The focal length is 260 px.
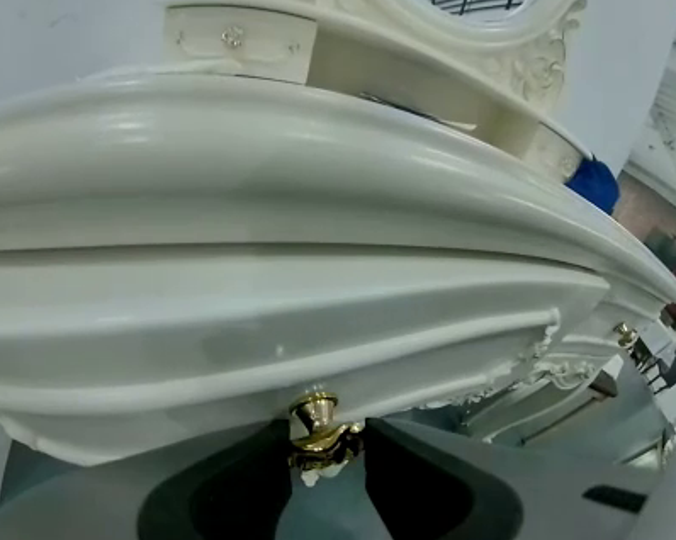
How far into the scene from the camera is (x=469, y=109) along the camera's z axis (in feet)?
1.250

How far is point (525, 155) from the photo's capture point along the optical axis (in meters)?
0.385

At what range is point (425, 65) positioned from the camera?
0.296 metres

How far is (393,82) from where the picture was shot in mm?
352

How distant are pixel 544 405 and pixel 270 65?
33.21 inches

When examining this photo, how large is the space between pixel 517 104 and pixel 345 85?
0.872ft

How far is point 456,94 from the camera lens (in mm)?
348

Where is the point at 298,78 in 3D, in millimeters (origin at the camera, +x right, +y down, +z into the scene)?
(-45, -227, 269)

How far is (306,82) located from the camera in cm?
31.8

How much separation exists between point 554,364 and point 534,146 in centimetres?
36.0

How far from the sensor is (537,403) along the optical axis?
505mm

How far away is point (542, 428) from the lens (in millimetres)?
714

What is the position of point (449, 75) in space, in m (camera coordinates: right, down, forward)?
(0.156, -0.276, 0.306)

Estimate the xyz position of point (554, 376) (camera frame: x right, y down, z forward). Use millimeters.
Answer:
(301, 139, 277)

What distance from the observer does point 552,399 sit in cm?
46.9
